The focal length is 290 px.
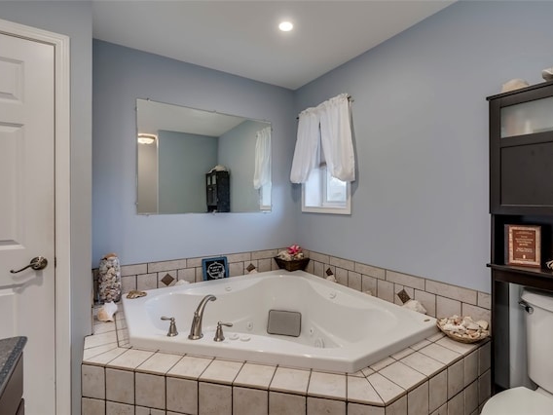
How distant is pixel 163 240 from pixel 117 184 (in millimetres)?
550

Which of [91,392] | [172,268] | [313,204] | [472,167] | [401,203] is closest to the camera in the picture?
[91,392]

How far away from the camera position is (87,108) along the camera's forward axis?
1.66 metres

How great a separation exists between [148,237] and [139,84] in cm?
121

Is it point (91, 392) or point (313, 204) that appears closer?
point (91, 392)

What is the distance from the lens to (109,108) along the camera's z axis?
221 centimetres

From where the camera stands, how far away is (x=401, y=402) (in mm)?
1150

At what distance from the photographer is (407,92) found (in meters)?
1.97

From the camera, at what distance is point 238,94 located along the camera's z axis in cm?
275

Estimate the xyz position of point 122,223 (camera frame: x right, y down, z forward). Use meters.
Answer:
(-1.18, 0.12, 2.27)

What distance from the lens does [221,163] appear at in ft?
8.76

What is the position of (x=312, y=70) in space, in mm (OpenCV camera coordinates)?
(321, -1225, 2590)

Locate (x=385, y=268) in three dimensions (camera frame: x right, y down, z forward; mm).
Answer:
(814, 456, 2145)

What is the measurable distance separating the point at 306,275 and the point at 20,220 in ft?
6.77

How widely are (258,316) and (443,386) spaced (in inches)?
61.1

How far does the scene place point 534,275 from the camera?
4.06 feet

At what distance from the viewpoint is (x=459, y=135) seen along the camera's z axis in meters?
1.69

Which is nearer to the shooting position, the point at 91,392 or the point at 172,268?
the point at 91,392

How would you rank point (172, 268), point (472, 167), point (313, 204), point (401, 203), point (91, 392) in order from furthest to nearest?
1. point (313, 204)
2. point (172, 268)
3. point (401, 203)
4. point (472, 167)
5. point (91, 392)

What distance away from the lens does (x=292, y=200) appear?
3.08 m

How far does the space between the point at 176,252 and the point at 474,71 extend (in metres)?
2.44

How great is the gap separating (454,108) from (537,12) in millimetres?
534

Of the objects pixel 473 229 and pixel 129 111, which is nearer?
pixel 473 229
